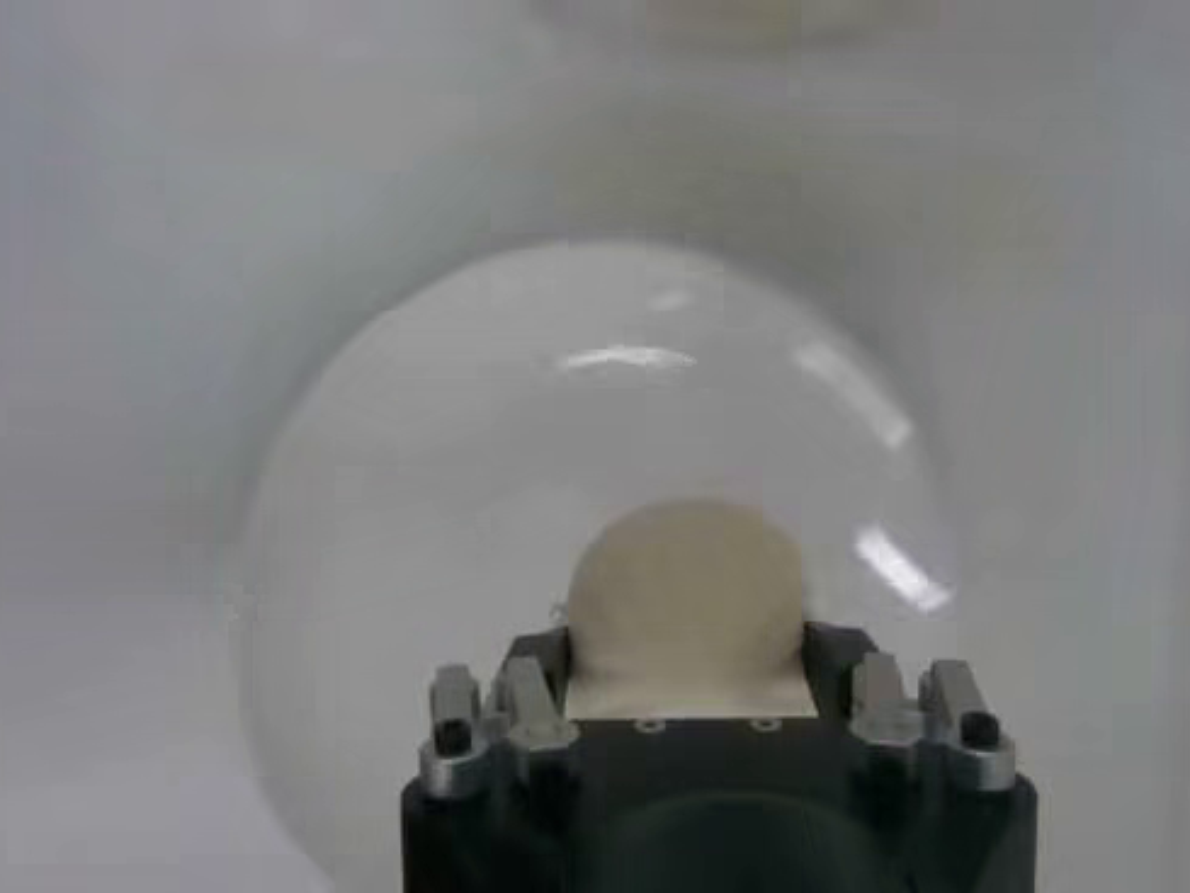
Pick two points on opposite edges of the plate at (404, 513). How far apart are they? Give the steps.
Actual span ≈ 29.1 cm
Edges: (244, 656), (888, 389)
Span in pixels = sqrt((888 - 244)^2 + (656 - 389)^2) = 697 px
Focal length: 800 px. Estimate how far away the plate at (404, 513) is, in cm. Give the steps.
Depth = focal length * actual span / span in pixels = 800 * 29.1 / 697 = 33.4 cm
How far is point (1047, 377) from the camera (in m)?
0.412
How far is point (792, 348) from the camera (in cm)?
35.4
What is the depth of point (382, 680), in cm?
33.4
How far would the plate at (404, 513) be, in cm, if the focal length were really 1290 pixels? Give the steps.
Depth = focal length * actual span / span in pixels = 1290 * 29.1 / 697 = 53.9 cm
